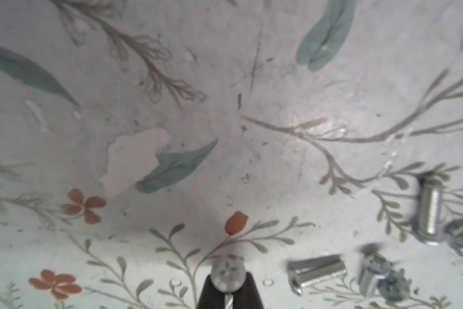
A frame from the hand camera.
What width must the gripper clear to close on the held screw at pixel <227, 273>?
14 millimetres
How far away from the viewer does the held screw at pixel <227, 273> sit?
96 millimetres
